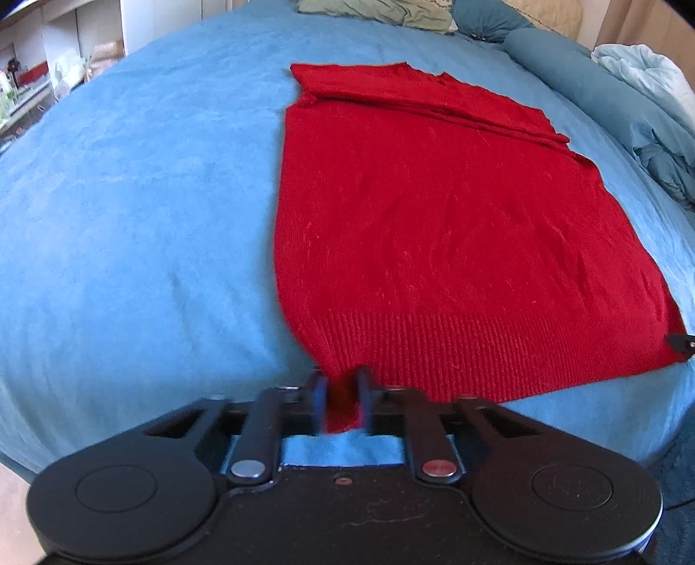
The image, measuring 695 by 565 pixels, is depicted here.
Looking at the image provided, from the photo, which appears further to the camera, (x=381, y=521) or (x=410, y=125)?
(x=410, y=125)

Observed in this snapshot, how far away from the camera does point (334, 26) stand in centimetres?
65.7

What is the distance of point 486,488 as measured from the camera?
5.1cm

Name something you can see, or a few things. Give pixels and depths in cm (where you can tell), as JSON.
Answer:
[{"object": "red knit sweater", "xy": [434, 217], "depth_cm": 21.8}, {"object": "blue bedspread", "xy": [130, 217], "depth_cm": 18.1}, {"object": "rumpled duvet", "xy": [629, 100]}, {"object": "green pillow", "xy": [378, 11]}]

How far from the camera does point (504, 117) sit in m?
0.376

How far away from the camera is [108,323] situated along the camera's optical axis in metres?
0.141

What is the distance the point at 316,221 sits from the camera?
19.8 centimetres

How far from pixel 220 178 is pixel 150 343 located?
131 mm

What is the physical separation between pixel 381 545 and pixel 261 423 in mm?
49

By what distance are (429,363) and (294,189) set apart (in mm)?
145

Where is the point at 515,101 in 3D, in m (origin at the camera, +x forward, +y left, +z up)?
(0.480, -0.334, 0.389)

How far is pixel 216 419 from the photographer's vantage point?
80mm

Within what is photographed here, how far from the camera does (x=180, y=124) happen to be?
254 millimetres

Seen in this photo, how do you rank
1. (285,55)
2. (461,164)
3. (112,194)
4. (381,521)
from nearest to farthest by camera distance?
(381,521) → (112,194) → (461,164) → (285,55)

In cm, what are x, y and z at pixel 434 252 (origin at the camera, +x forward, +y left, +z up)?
(19.8, -5.6, 3.0)

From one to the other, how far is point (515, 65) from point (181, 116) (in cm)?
109.6

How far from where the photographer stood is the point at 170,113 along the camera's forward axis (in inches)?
10.59

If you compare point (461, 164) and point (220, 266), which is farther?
point (461, 164)
